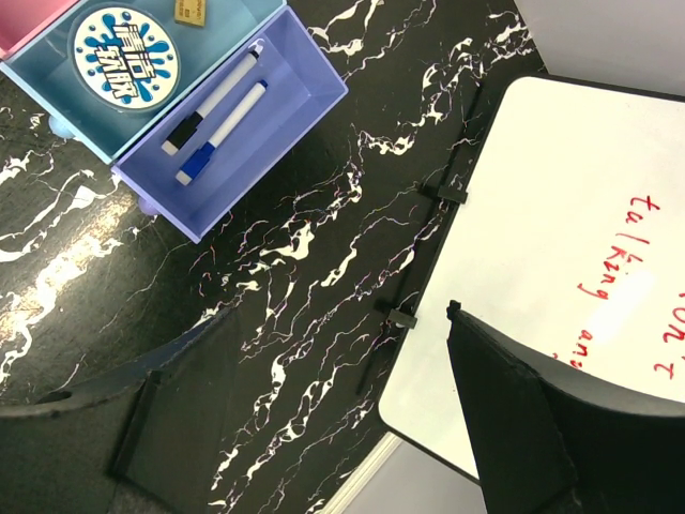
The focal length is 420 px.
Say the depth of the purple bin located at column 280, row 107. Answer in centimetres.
37.5 centimetres

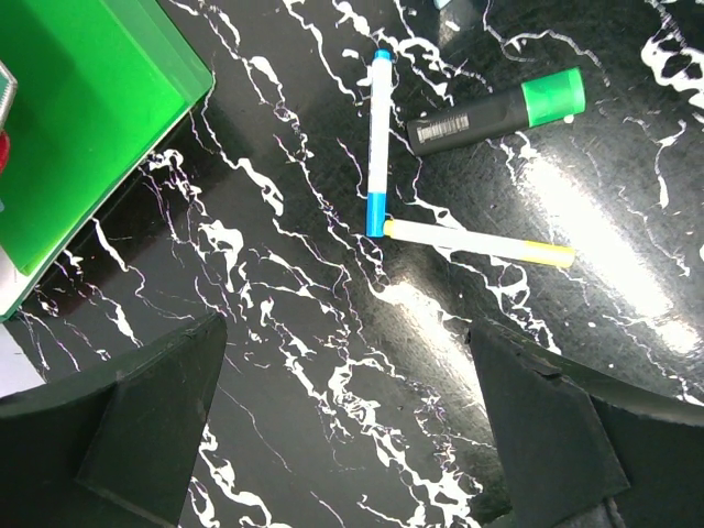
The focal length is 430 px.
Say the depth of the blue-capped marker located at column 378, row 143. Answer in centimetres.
28.9 centimetres

